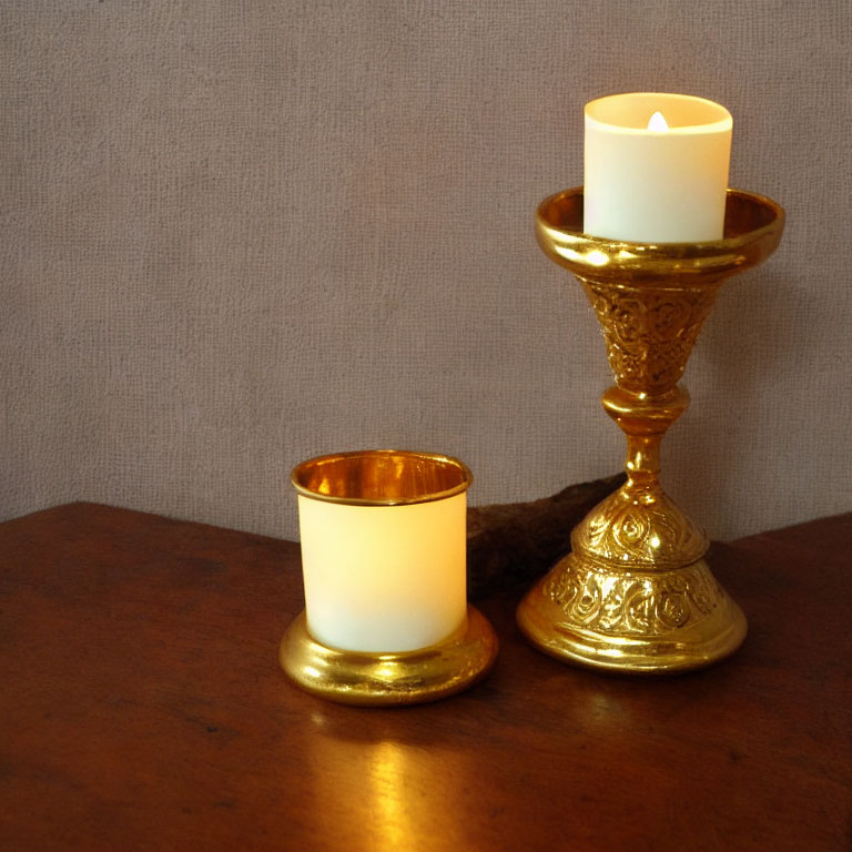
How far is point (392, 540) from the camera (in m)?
1.15
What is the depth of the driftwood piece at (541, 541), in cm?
126.1
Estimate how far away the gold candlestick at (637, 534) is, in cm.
117.1
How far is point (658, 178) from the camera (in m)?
1.12
